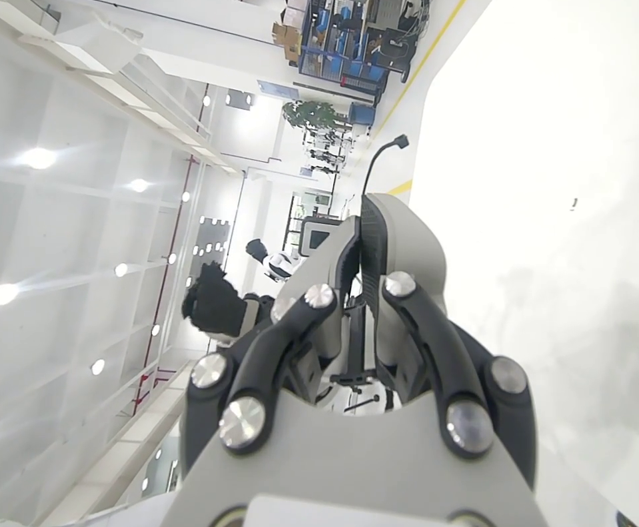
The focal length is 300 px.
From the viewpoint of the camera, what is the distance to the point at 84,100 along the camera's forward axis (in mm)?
4922

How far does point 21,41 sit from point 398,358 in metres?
6.222

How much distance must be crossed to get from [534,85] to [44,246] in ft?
20.333

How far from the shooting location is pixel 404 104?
3333 millimetres

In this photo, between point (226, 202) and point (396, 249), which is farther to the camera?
point (226, 202)

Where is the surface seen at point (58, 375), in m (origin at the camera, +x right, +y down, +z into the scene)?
(-3.857, 1.579, 5.453)

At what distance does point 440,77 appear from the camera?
59.3cm

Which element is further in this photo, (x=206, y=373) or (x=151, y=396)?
(x=151, y=396)

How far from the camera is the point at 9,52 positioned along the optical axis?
12.866 feet

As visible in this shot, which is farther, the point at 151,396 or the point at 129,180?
the point at 151,396

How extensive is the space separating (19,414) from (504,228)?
6682 mm

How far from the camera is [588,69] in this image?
0.217 m

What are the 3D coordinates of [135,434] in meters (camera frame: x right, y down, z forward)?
(-3.350, 3.084, 6.784)

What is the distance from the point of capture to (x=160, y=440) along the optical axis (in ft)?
22.333

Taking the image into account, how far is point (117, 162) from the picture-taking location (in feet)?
18.732

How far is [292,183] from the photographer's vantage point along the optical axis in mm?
7215

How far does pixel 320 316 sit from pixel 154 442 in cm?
797.7
